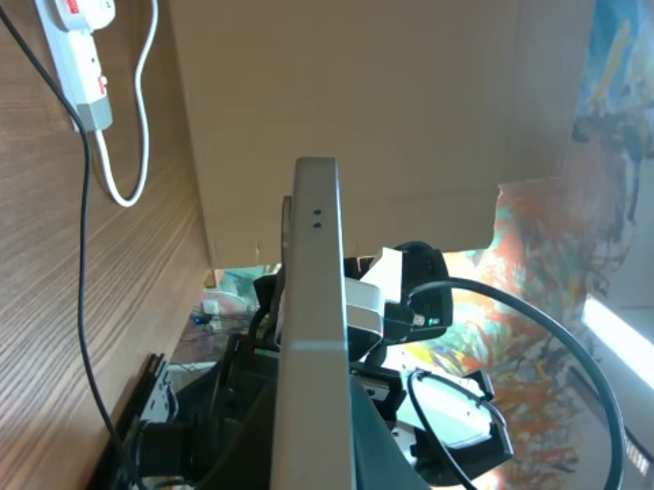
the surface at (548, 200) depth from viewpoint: 2.622 m
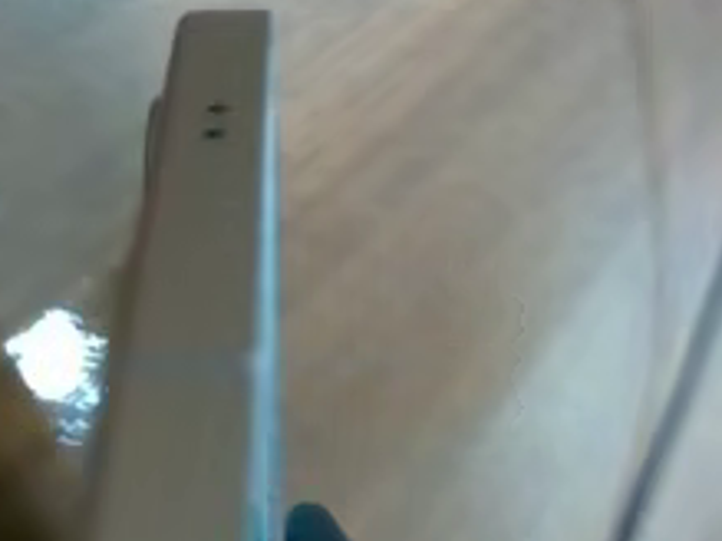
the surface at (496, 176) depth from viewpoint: 0.211 m
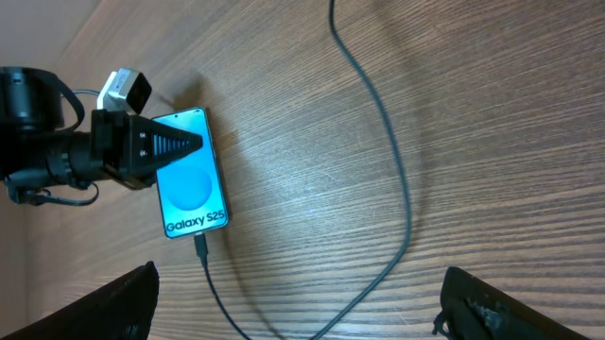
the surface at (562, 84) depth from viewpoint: 0.178 m
